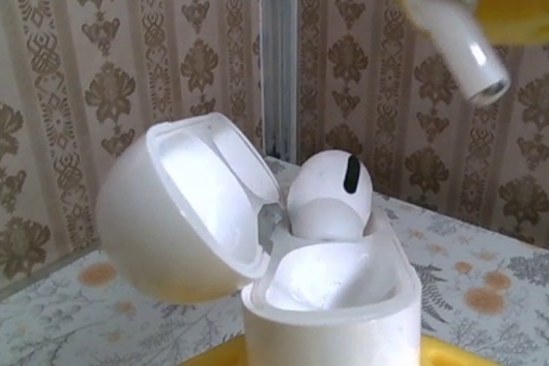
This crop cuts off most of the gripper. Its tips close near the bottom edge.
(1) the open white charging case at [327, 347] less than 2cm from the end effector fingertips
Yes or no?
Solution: No
